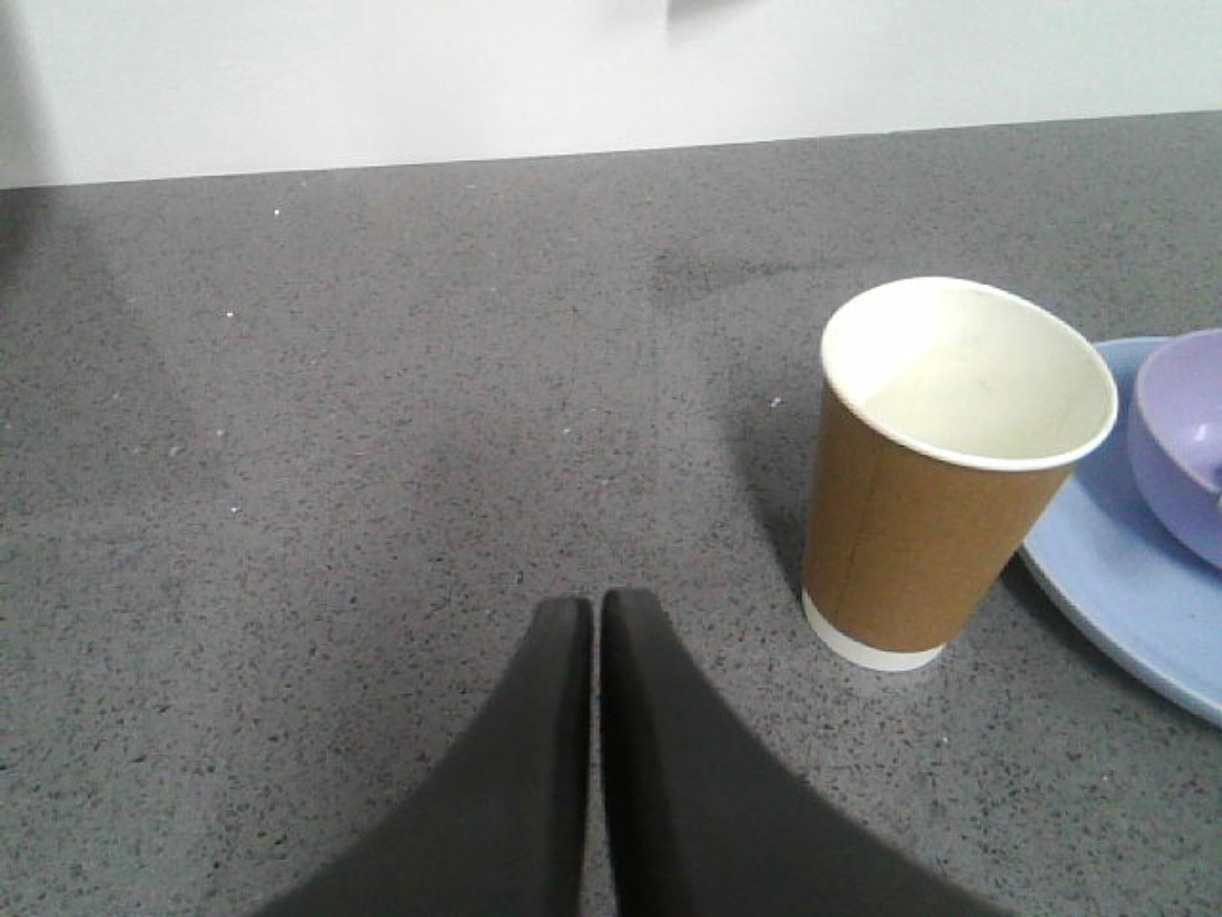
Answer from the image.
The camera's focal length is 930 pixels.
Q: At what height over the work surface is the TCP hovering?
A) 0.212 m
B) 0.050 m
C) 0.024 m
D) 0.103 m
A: A
